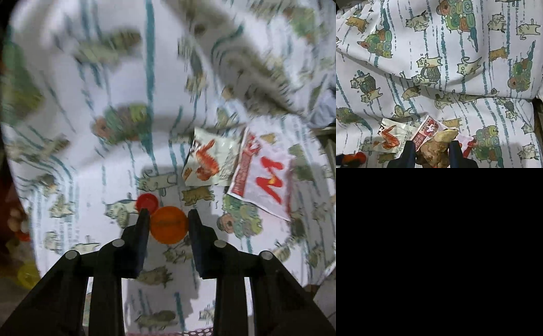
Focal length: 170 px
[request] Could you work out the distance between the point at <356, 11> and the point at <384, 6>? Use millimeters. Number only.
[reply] 183
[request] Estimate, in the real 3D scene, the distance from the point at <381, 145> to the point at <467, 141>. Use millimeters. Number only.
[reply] 173
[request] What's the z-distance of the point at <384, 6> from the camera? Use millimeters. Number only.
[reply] 261
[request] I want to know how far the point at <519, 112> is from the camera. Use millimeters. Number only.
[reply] 327
